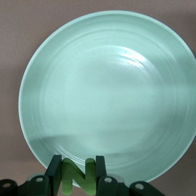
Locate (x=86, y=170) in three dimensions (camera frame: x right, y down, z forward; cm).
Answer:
(-1.0, 6.2, 15.2)

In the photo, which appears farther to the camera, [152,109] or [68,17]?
[152,109]

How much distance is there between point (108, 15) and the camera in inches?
6.90

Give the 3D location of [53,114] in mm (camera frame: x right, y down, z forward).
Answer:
(-51, 20, 206)

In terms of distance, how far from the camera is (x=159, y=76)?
0.207m

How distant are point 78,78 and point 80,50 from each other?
30 mm

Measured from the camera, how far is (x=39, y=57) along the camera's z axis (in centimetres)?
17.8

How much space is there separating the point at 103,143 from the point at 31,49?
13.7 cm

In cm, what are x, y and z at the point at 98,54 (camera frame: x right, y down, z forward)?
(0.0, -4.7, 19.8)

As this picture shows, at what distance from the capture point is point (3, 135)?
0.698 feet

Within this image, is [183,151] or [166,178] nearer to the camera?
[183,151]

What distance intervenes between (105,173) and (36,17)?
0.547 ft

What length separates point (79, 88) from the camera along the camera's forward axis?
0.205m

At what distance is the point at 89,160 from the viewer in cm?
15.6

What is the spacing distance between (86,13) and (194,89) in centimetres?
14.0

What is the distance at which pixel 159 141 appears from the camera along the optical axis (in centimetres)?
22.0

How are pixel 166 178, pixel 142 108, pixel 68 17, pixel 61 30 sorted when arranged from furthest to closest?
pixel 166 178
pixel 142 108
pixel 68 17
pixel 61 30

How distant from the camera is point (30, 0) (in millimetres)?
185

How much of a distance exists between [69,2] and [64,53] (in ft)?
0.176

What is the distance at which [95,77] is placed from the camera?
204 mm

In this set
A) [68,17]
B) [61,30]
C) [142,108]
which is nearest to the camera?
[61,30]

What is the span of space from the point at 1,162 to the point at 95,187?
14.2 cm

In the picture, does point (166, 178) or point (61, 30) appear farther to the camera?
point (166, 178)
